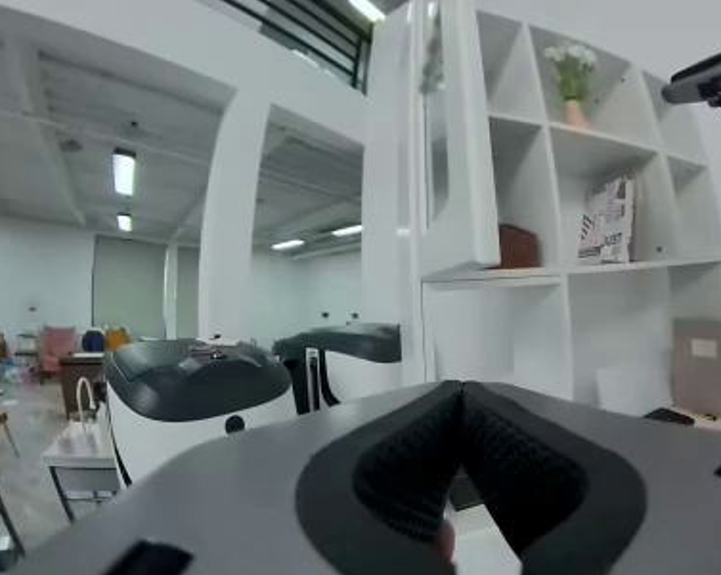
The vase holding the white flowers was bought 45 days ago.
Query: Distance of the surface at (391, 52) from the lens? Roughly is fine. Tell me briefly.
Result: Around 1.9 m.
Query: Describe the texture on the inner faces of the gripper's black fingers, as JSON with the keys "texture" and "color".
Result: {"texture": "small repeated bumps or dimples", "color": "black"}
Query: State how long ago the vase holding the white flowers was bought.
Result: 45 days ago
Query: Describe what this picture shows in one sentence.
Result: A wrist or gripper camera looks past dark gripper fingers toward a white shelving unit with an open door, flowers in a vase and a few other items, with black-and-white machines and a bright, high-ceilinged room to the left.
